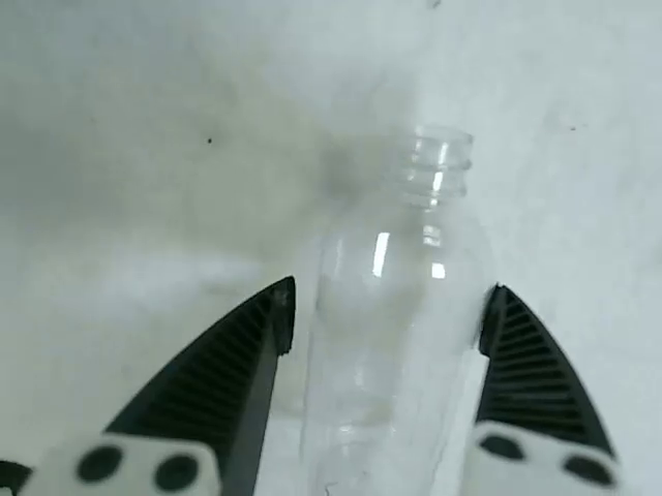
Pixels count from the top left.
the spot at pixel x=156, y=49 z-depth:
0.110 m
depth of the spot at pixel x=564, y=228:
0.133 m
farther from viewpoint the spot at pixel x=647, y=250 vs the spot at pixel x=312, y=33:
The spot at pixel x=647, y=250
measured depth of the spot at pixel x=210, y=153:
0.120 m
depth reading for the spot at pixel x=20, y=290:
0.134 m
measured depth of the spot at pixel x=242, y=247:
0.131 m
